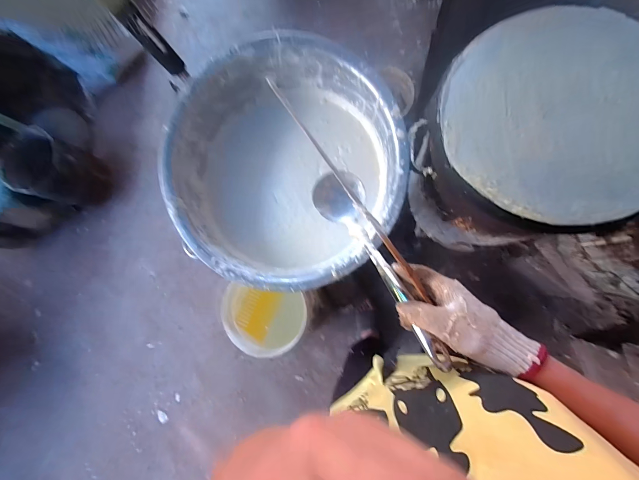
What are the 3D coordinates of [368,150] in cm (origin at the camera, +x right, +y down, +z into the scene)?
(12.2, -22.5, 73.9)

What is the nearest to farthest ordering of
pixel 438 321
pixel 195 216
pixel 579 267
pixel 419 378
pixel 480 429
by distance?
pixel 480 429
pixel 438 321
pixel 419 378
pixel 195 216
pixel 579 267

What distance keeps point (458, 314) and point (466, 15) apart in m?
0.912

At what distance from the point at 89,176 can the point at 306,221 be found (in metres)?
1.247

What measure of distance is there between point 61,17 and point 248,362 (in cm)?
167.0

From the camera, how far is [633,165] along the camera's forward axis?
1.467 ft

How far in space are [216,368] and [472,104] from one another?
1.397 m

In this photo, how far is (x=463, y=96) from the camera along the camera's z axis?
1.665 feet

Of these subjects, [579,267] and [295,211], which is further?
[579,267]

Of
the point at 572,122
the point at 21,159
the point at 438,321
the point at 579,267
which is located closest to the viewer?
the point at 438,321

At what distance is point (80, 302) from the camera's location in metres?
1.485

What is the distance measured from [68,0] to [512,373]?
1869 millimetres

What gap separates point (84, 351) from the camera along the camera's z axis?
1.461m

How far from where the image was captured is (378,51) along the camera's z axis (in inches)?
55.67

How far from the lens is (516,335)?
30.1 centimetres

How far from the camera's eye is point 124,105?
59.61 inches

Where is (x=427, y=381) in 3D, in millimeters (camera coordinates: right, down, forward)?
(122, 161, 334)

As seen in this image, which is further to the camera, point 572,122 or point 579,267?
point 579,267

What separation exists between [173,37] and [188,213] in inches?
54.21

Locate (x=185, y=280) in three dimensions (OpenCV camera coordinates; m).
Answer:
(-0.630, 0.193, 1.384)

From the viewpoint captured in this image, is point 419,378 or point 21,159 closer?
point 419,378

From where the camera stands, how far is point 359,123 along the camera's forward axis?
0.750 m

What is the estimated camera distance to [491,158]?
0.483 meters
